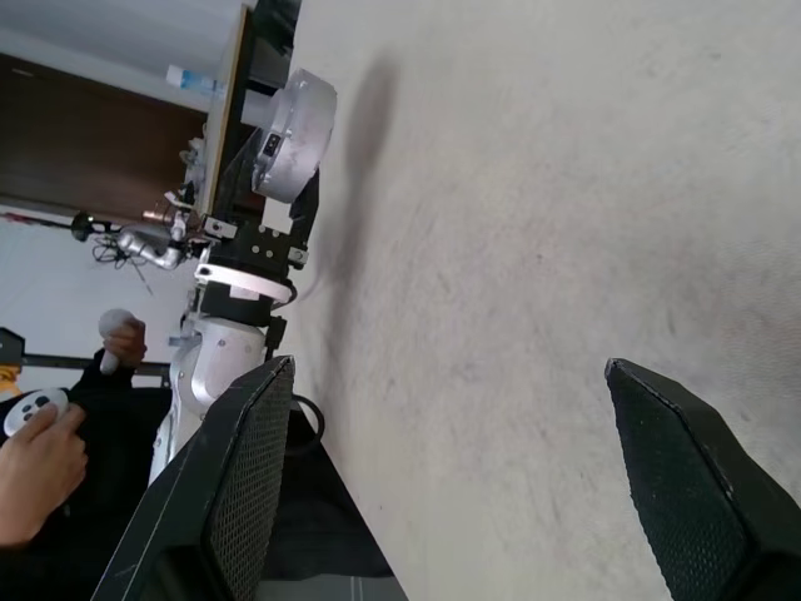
- Report the longest visible dimension of the housing. In cm, please. Format: JSON
- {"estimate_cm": 9}
- Not the length, the width: how wide is the housing? In cm, please. Format: JSON
- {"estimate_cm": 4}
- I'd like the distance from the camera to the housing. In cm, please. Format: JSON
- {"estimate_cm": 32}
